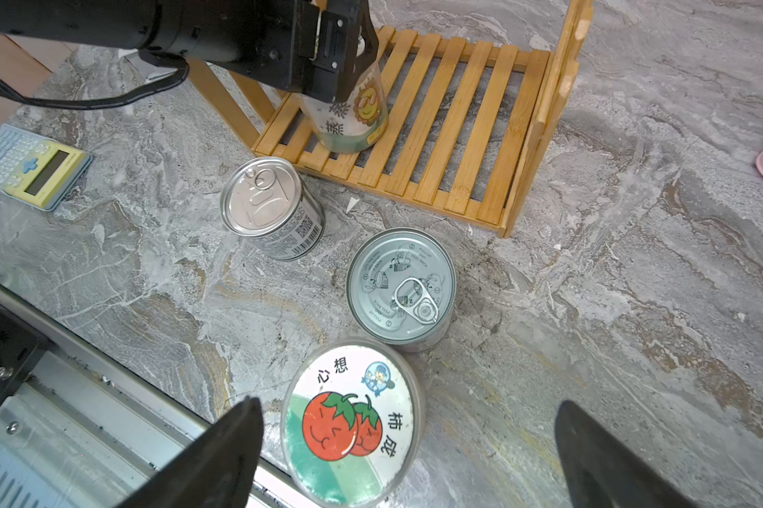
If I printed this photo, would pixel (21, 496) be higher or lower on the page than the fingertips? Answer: Lower
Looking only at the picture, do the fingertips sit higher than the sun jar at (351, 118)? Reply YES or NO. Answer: NO
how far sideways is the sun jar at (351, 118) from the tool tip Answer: Left 5.5 centimetres
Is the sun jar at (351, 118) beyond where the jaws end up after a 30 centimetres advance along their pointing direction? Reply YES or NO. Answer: NO
